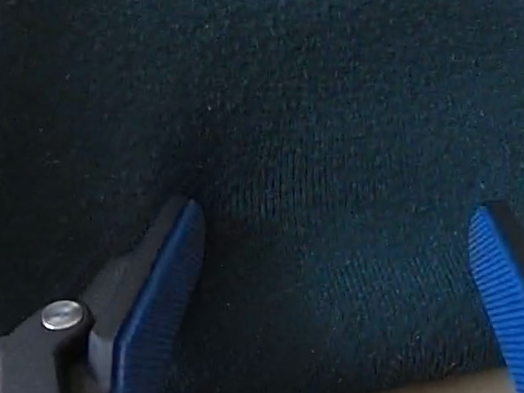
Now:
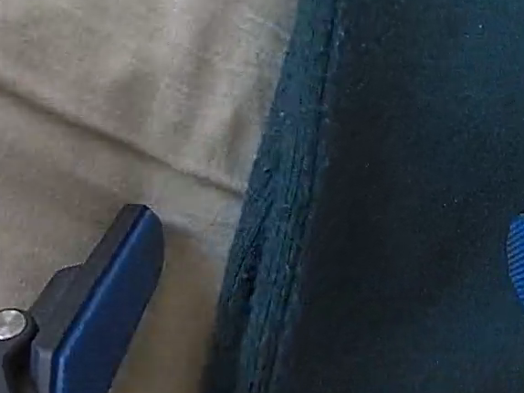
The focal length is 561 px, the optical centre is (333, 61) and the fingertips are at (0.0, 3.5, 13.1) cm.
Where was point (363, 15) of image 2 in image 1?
out of view
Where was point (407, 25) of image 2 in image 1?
out of view
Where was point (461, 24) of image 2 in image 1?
out of view
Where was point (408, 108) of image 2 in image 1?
[114, 10]
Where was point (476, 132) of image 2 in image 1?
[239, 15]
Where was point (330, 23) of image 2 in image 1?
out of view
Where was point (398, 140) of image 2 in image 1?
[104, 47]
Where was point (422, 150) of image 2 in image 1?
[146, 53]
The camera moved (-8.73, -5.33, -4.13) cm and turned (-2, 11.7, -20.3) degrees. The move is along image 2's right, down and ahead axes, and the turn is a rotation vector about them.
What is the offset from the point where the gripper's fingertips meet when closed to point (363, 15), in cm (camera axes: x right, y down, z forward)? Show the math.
Match in image 1: out of view, so can't triangulate
Estimated depth ≈ 15.8 cm
Right of the camera = (x - centre x) × depth / focal length = (363 - 333) × 15.8 / 561 = 0.8 cm
Down from the camera = (y - centre y) × depth / focal length = (15 - 61) × 15.8 / 561 = -1.3 cm
Offset = (right, down, depth) - fingertips = (0.8, -1.3, 15.8) - (0.0, 3.5, 13.1) = (0.8, -4.8, 2.7) cm
Between the fingers? no
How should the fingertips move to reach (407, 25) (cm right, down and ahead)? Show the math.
Match in image 1: out of view, so can't triangulate
Estimated depth ≈ 17.2 cm
Right of the camera = (x - centre x) × depth / focal length = (407 - 333) × 17.2 / 561 = 2.3 cm
Down from the camera = (y - centre y) × depth / focal length = (25 - 61) × 17.2 / 561 = -1.1 cm
Offset = (right, down, depth) - fingertips = (2.3, -1.1, 17.2) - (0.0, 3.5, 13.1) = (2.3, -4.6, 4.1) cm
Between the fingers? no
